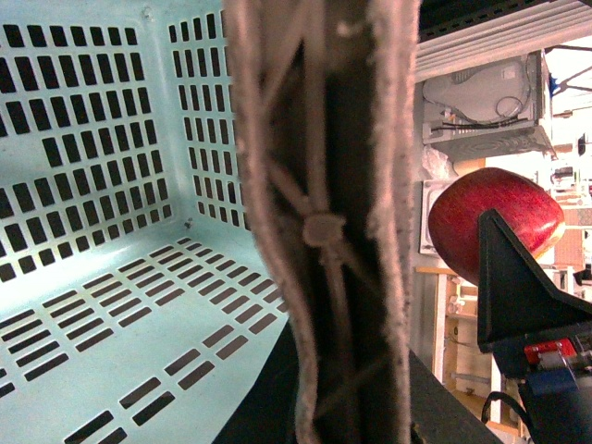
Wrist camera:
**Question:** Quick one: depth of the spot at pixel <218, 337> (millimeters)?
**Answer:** 255

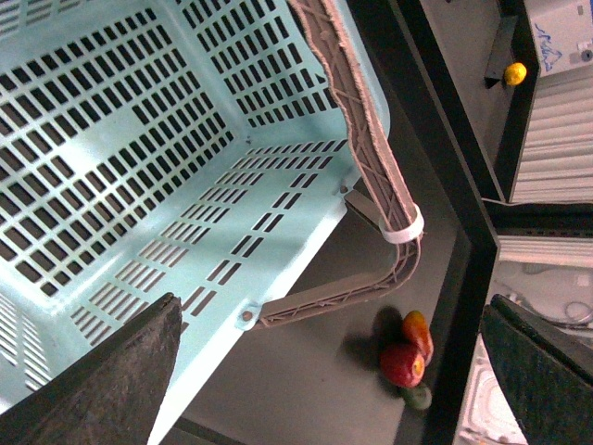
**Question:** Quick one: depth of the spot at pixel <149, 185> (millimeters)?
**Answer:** 397

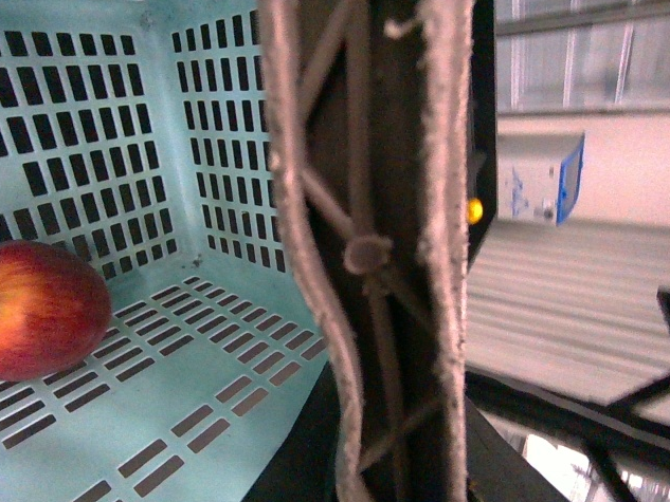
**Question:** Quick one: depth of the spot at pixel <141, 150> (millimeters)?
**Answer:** 304

